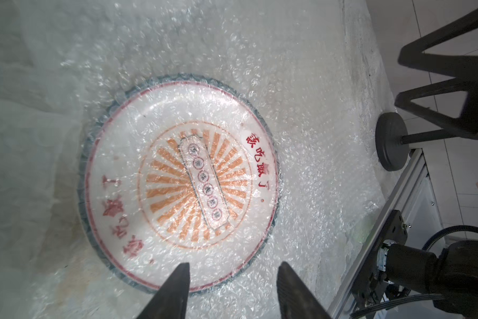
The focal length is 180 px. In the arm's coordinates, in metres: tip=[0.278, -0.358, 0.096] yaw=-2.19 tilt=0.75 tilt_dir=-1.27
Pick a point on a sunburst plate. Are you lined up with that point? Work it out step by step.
Sunburst plate: pixel (179, 179)
Spot straight below the gripper: (196, 229)
Error right in the picture: about -0.016 m
Error up in the picture: about 0.041 m
Picture right, in the arm's axes = (cos(yaw), sin(yaw)) = (cos(-2.19), sin(-2.19)) = (-0.580, -0.814)
Picture up, in the arm's axes = (-sin(yaw), cos(yaw)) = (0.814, -0.580)
Move = error right * picture right + error up * picture up = -0.016 * (-0.580, -0.814) + 0.041 * (0.814, -0.580) = (0.043, -0.011) m
New position = tip + move = (0.278, -0.358) + (0.043, -0.011) = (0.321, -0.369) m
Distance to move = sqrt(0.043^2 + (-0.011)^2) = 0.044 m
Lined up (within 0.02 m)? 0.044 >= 0.02, so no
